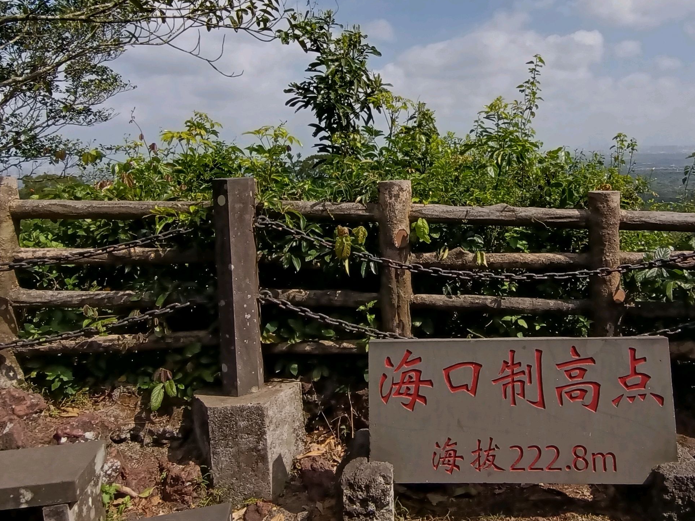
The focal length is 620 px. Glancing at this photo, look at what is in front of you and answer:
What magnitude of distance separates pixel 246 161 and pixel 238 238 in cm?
63

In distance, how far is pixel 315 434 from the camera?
150 inches

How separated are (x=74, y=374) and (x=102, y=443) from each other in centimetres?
85

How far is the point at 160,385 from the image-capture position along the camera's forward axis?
380cm

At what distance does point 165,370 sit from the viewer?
12.7 ft

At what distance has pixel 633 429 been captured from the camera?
2.77m

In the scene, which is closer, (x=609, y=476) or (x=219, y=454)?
(x=609, y=476)

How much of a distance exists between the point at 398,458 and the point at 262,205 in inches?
61.7

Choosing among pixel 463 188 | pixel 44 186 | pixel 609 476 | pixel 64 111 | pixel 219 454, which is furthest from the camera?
pixel 64 111

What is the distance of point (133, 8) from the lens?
23.3ft

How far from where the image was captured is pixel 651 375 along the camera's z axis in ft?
8.99

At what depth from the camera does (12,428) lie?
3.67m

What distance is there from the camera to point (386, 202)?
137 inches

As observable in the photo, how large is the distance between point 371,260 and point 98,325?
5.30 feet

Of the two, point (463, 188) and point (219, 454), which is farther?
point (463, 188)

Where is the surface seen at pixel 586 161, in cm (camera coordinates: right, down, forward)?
(183, -75, 448)

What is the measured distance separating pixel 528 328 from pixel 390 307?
2.78ft

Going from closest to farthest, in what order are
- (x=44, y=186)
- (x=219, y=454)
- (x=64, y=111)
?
(x=219, y=454) → (x=44, y=186) → (x=64, y=111)

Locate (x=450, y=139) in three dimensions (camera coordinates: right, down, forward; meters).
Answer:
(0.87, -1.01, 5.05)

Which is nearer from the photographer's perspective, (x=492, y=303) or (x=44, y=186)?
(x=492, y=303)

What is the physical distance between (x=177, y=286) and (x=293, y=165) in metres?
1.08

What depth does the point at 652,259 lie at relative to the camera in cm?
337

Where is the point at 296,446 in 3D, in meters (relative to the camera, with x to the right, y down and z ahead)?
(-0.27, 1.05, 3.59)
